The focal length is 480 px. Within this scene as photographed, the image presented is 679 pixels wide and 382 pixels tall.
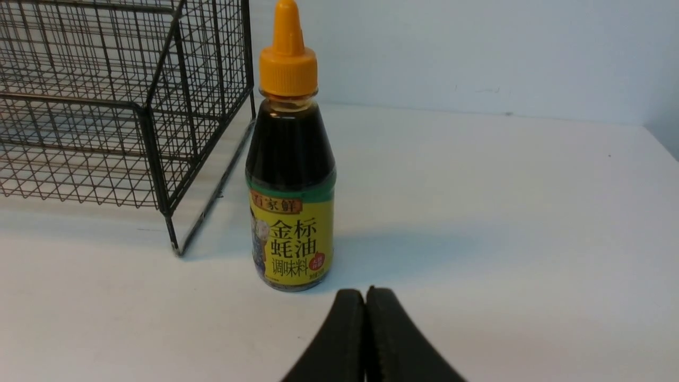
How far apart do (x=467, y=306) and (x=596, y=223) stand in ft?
0.55

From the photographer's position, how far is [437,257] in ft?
1.32

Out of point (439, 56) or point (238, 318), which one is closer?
point (238, 318)

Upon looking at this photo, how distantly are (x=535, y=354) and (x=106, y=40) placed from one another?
0.56 m

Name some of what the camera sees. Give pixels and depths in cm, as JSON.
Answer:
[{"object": "short bottle", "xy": [290, 185], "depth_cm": 30.1}]

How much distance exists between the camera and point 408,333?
0.09m

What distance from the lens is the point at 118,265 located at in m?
0.38

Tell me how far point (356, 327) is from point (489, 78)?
1.724ft

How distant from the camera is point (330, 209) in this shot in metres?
0.34

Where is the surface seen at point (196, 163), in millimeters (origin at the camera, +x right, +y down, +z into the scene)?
(-130, -30, 407)

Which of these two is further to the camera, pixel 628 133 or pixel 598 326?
pixel 628 133

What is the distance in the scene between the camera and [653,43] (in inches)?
20.57

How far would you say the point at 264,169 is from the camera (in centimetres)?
29.9

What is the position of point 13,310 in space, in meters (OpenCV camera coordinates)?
(-0.241, 0.079, 0.346)

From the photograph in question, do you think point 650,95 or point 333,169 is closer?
point 333,169

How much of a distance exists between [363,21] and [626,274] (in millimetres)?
364

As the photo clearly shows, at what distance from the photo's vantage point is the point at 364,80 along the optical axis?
0.58m

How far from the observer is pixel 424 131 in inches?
21.88
